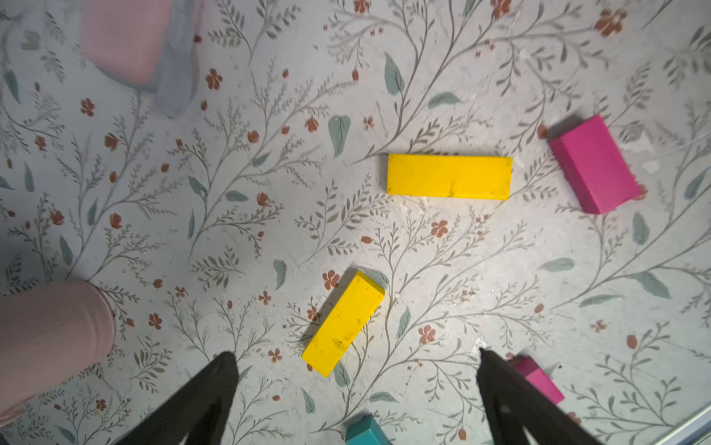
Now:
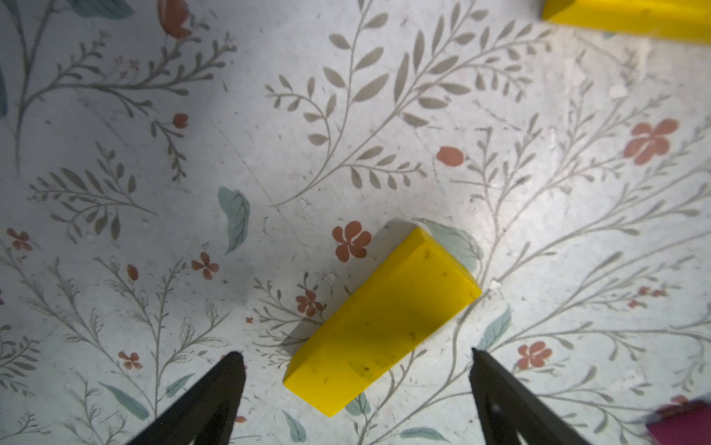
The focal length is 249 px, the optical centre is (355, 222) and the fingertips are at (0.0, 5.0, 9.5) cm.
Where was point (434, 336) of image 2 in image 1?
[375, 326]
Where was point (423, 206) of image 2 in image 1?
[359, 261]
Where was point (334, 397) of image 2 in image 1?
[326, 361]
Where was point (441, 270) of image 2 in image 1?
[365, 286]
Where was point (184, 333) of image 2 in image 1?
[250, 338]
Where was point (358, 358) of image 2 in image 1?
[336, 336]
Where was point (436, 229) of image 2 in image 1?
[366, 270]
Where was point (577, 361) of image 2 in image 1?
[449, 335]
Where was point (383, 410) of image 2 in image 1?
[357, 380]
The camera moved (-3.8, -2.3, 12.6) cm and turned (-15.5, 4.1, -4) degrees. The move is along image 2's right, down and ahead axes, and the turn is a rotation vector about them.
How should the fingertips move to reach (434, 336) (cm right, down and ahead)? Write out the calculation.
In image 1: (375, 326)
Lens distortion: small
Without the rotation = (375, 326) rotated by (15.5, -4.1, 4) degrees = (352, 254)
Parallax in x = 352 - 434 = -82 px
Pixels from centre = 352 - 355 = -3 px
Depth = (focal length * move right - pixels from centre * move ahead) / parallax = (249 * (-3.8) - (-3) * 12.6) / (-82) = (-946.2 - (-37.8)) / (-82) = -908.4 / (-82) = 11.1 cm
Right of the camera: about 3.5 cm
Down from the camera: about 4.7 cm
From the fingertips = (right, down, depth) - fingertips = (3.5, 4.7, 11.1) - (0.0, 5.0, 9.5) = (3.5, -0.3, 1.6) cm
Would the fingertips close on that exact spot? no
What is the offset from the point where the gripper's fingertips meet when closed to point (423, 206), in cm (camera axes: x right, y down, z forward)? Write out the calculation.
In image 1: (359, 261)
Lens distortion: small
Without the rotation = (359, 261) rotated by (15.5, -4.1, 4) degrees = (341, 193)
Parallax in x = 341 - 423 = -82 px
Pixels from centre = 341 - 355 = -14 px
Depth = (focal length * move right - pixels from centre * move ahead) / parallax = (249 * (-3.8) - (-14) * 12.6) / (-82) = (-946.2 - (-176.4)) / (-82) = -769.8 / (-82) = 9.4 cm
Right of the camera = (x - centre x) * depth / focal length = (423 - 355) * 9.4 / 249 = 2.6 cm
Down from the camera = (y - centre y) * depth / focal length = (206 - 222) * 9.4 / 249 = -0.6 cm
From the fingertips = (right, down, depth) - fingertips = (2.6, -0.6, 9.4) - (0.0, 5.0, 9.5) = (2.6, -5.6, -0.1) cm
Would the fingertips close on that exact spot? no
